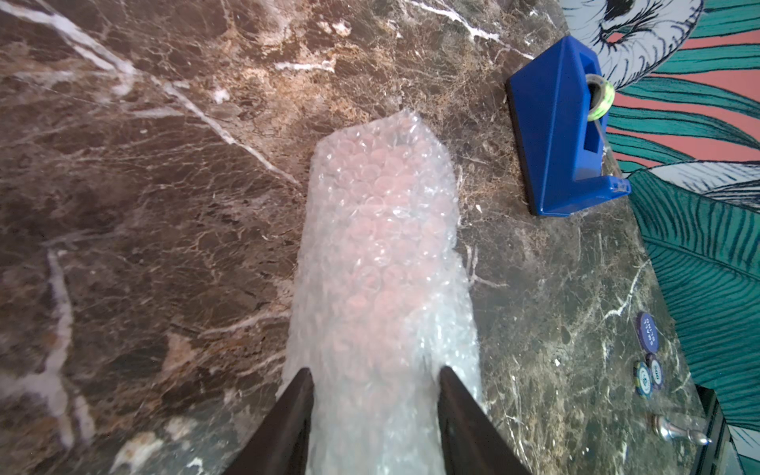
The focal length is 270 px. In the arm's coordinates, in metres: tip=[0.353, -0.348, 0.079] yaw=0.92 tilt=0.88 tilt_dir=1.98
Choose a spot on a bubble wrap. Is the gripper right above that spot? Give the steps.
Bubble wrap: at (370, 429)
Where the gripper would land: (373, 381)
Gap right in the picture ≈ -0.008 m
Gap up in the picture ≈ -0.010 m
Picture right, in the arm's axes = (cos(yaw), sin(yaw)) = (cos(0.92), sin(0.92)) = (0.606, 0.796)
Picture up, in the arm's axes = (-sin(yaw), cos(yaw)) = (-0.796, 0.606)
Move = gap right · picture right + gap up · picture up = -0.008 · (0.606, 0.796) + (-0.010) · (-0.796, 0.606) = (0.003, -0.012) m
Goal = tip + move = (0.353, -0.348) + (0.003, -0.012) = (0.356, -0.360) m
Distance to move = √(0.003² + (-0.012)²) = 0.012 m
Lined up (within 0.02 m)? 0.012 < 0.02, so yes
